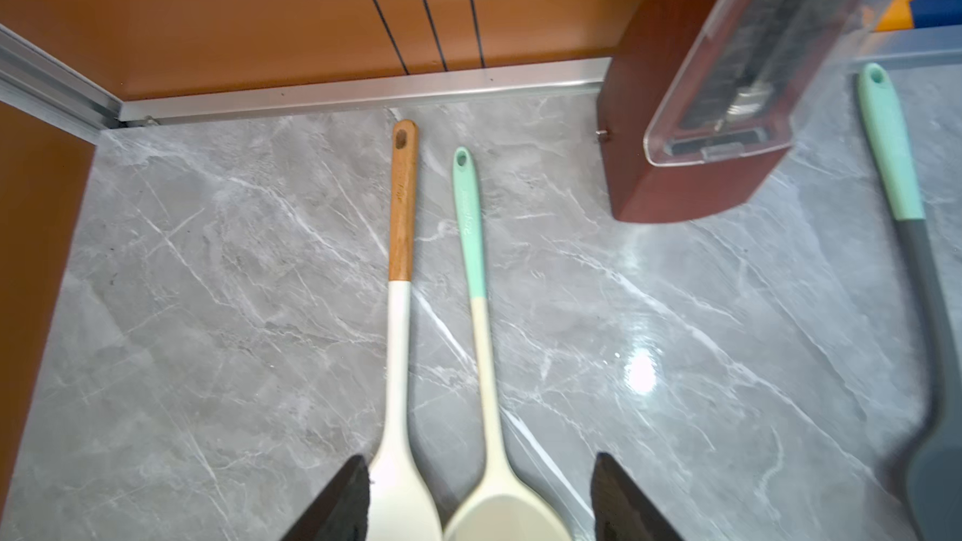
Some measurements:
left/right shift for the wooden handle at (404, 133) - left 6 cm
the wooden handle at (404, 133) forward separation from fingertips along the gripper's pointing direction - 24 cm
the wooden handle at (404, 133) vertical misalignment, end effector frame - up 5 cm
